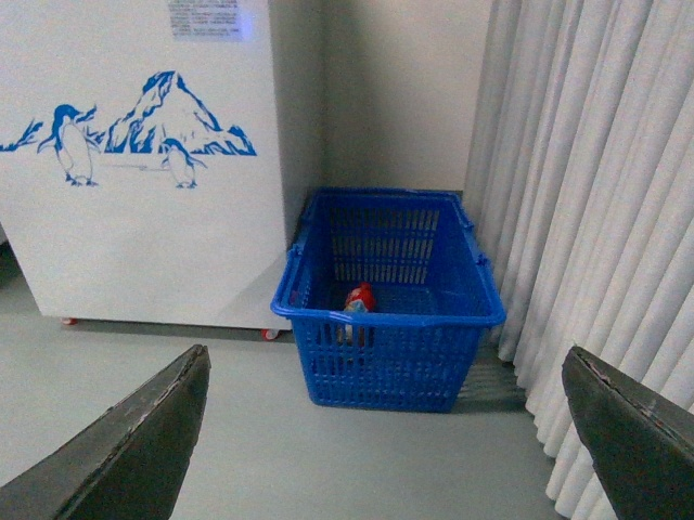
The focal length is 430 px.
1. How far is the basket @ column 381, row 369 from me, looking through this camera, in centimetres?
About 72.8 cm
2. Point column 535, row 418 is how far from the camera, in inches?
About 28.7 in
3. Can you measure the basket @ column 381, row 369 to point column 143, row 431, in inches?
About 26.6 in
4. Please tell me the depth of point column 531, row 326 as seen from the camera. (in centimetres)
About 73.0 cm
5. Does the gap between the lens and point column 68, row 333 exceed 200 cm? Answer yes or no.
No
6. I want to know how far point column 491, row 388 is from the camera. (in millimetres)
About 813 mm
